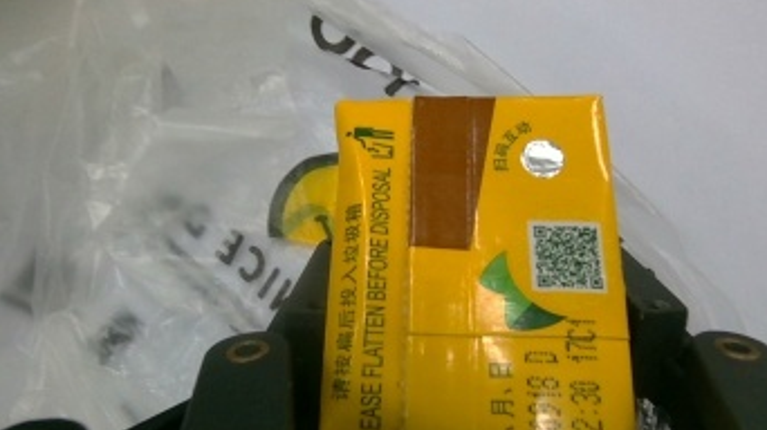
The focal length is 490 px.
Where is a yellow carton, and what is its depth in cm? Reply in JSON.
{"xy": [478, 406], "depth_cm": 6.9}
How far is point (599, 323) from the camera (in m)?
0.073
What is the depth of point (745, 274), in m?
0.212
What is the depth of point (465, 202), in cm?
7.8
